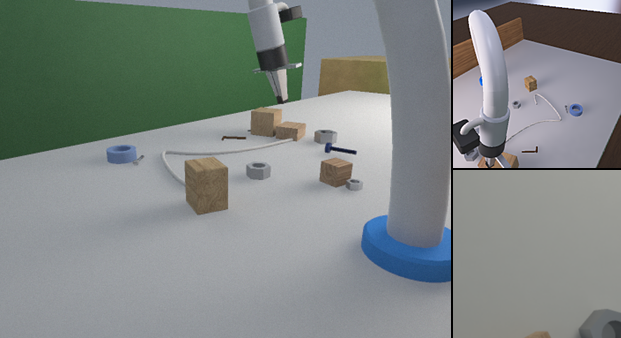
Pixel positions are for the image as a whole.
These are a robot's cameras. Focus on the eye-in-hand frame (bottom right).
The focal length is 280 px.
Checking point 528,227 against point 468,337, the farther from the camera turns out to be point 528,227.
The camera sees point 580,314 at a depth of 24.6 centimeters.
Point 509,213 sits 25.0 centimeters from the camera.
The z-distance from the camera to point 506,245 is 24.1 centimeters.
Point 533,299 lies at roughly 23.6 centimeters from the camera.
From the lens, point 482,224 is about 24.0 centimeters away.
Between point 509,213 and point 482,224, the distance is 2.7 centimeters.
